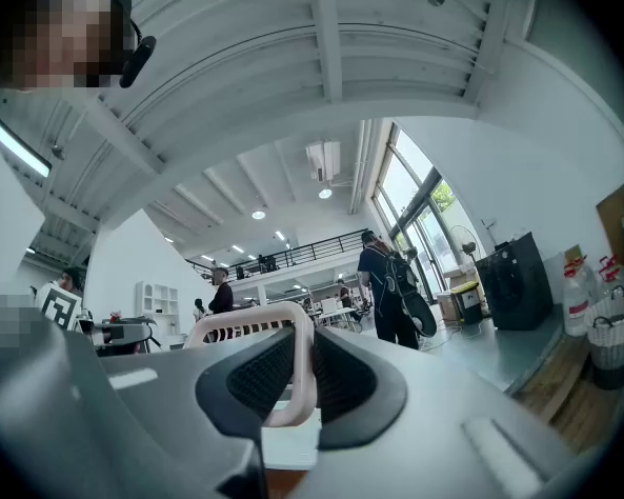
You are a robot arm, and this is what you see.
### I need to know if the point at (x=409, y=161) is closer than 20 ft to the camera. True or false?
True.

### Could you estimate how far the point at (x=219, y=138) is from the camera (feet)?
3.6 ft.

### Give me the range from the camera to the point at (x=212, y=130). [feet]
3.5 ft.

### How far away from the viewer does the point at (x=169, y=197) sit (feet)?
15.3 ft.

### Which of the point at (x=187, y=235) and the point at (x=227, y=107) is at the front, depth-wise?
The point at (x=227, y=107).

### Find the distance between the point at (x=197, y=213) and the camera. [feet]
19.4 ft.

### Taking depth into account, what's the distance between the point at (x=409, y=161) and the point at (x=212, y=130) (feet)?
13.2 ft.

